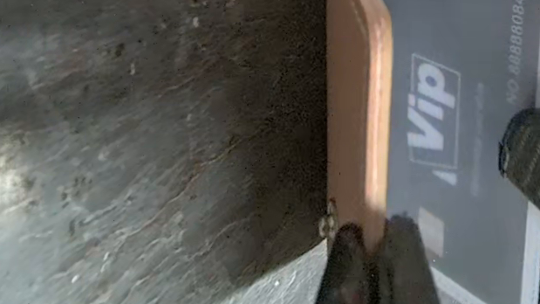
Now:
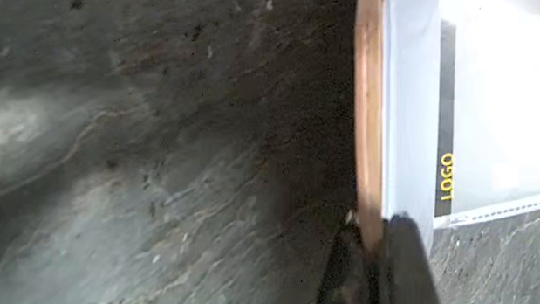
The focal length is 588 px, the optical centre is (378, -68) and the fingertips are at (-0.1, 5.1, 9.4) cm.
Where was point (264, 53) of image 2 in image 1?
[190, 70]
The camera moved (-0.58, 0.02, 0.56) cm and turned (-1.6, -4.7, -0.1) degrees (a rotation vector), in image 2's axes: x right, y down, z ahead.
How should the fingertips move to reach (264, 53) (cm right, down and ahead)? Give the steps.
In image 1: (190, 70)
Lens distortion: small
Without the rotation = (190, 70) rotated by (1.6, 4.7, 0.1) degrees = (243, 50)
Disparity in x = 243 - 264 = -21 px
Pixels from centre = 243 - 378 = -135 px
Depth = (focal length * move right - pixels from centre * move ahead) / disparity = (588 * (-0.58) - (-135) * 0.56) / (-21) = (-341.04 - (-75.6)) / (-21) = -265.44 / (-21) = 12.6 cm
Right of the camera: about -2.4 cm
Down from the camera: about 2.4 cm
From the fingertips = (right, down, depth) - fingertips = (-2.4, 2.4, 12.6) - (-0.1, 5.1, 9.4) = (-2.3, -2.7, 3.2) cm
If I closed now, would that point be between the fingertips? no
